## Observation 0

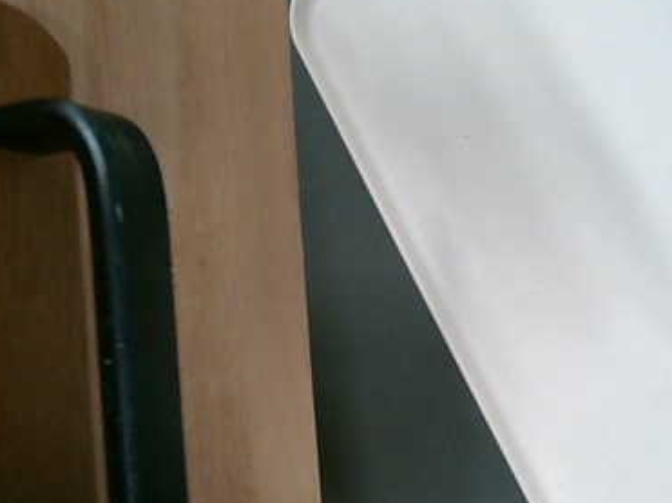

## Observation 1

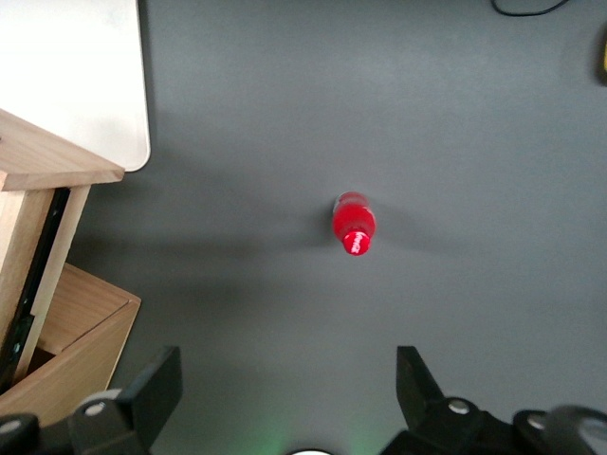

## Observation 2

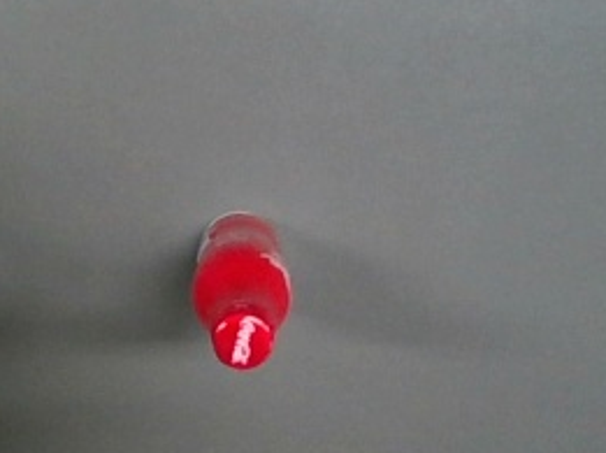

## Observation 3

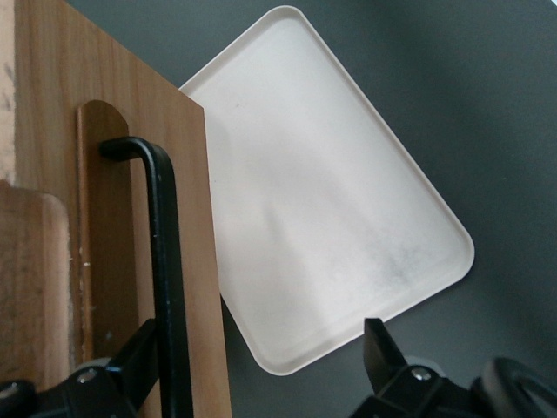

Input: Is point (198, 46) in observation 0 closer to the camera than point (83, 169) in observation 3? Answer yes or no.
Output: No
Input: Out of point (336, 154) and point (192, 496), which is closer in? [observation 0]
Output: Point (192, 496)
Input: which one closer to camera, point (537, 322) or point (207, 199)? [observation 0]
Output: Point (207, 199)
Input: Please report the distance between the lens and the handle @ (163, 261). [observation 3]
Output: 13.1 centimetres
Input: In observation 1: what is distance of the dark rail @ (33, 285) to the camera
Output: 34.9 centimetres
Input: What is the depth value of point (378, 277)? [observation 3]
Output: 36.1 centimetres
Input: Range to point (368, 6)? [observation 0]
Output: 40.7 centimetres
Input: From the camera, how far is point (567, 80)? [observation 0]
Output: 34.6 centimetres
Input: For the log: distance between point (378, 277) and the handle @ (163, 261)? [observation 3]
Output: 27.9 centimetres
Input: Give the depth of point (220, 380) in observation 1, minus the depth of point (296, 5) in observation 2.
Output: 8.5 centimetres
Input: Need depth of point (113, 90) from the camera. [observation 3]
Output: 16.2 centimetres
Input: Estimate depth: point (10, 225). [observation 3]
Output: 11.3 centimetres
